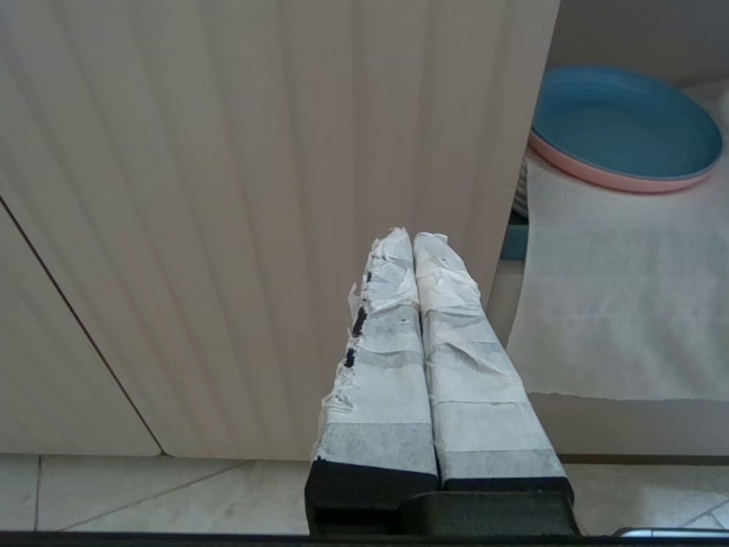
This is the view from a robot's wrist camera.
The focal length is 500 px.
The surface at <18, 267> is farther from the camera than the surface at <550, 25> by 150 millimetres.
Between the surface at <257, 192> and the surface at <80, 279>, the one that comes first in depth is the surface at <257, 192>.
In this image, the depth of the surface at <522, 110> is roughly 323 millimetres.
The Euclidean distance from the surface at <20, 412> to the surface at <80, 279> measures 308 millimetres.
From the look of it, the surface at <20, 412> is 623 millimetres from the camera.
Seen from the camera, the surface at <685, 219> lies at a depth of 432 millimetres.
